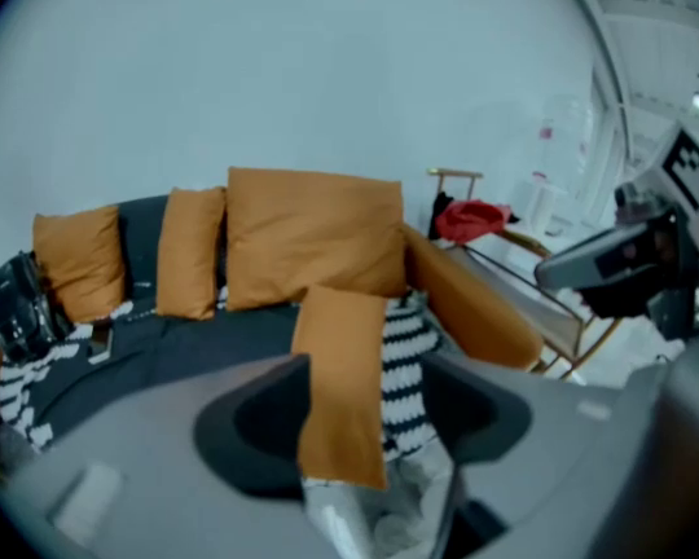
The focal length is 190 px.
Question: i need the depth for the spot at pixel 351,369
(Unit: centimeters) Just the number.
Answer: 31

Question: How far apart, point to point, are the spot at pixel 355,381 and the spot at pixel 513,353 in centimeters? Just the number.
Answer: 32

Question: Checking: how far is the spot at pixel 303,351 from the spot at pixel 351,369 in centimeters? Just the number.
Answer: 9

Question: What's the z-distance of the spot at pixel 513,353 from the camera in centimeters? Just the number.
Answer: 32

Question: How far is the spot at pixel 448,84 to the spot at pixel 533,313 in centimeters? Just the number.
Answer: 92

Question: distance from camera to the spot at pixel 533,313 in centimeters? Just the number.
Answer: 53

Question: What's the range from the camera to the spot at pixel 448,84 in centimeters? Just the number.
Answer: 47

